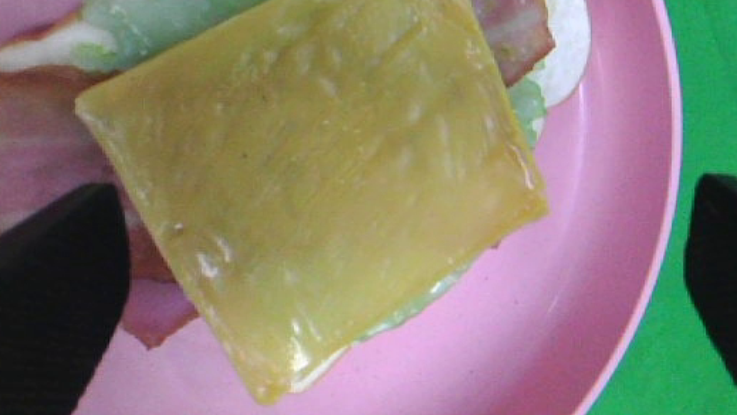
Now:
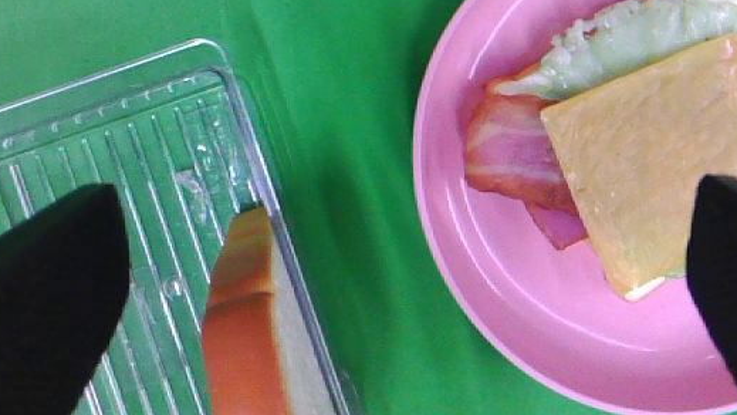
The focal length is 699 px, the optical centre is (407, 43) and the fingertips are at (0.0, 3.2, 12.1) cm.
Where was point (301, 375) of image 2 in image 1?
out of view
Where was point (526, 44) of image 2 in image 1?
out of view
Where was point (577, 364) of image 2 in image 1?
out of view
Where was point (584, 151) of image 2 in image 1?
[176, 161]
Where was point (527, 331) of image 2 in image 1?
out of view
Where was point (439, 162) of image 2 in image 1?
out of view
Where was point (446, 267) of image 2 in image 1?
out of view
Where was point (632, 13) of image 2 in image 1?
out of view
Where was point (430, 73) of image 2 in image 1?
out of view
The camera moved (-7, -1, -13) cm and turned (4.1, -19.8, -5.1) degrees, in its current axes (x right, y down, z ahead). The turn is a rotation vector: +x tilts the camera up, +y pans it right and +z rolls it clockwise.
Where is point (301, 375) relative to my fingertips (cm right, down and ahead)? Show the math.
Match in image 1: out of view, so can't triangulate
Estimated depth ≈ 22.3 cm
Right of the camera = (x - centre x) · depth / focal length = (301 - 407) · 22.3 / 699 = -3.4 cm
Down from the camera = (y - centre y) · depth / focal length = (375 - 43) · 22.3 / 699 = 10.6 cm
From the fingertips = (right, down, depth) - fingertips = (-3.4, 10.6, 22.3) - (0.0, 3.2, 12.1) = (-3.4, 7.4, 10.2) cm
If I closed now, would that point be between the fingertips? no
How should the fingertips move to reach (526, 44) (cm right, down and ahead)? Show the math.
Match in image 1: out of view, so can't triangulate
Estimated depth ≈ 31.3 cm
Right of the camera = (x - centre x) · depth / focal length = (526 - 407) · 31.3 / 699 = 5.3 cm
Down from the camera = (y - centre y) · depth / focal length = (44 - 43) · 31.3 / 699 = 0.0 cm
From the fingertips = (right, down, depth) - fingertips = (5.3, 0.0, 31.3) - (0.0, 3.2, 12.1) = (5.3, -3.2, 19.2) cm
If I closed now, would that point be between the fingertips? no
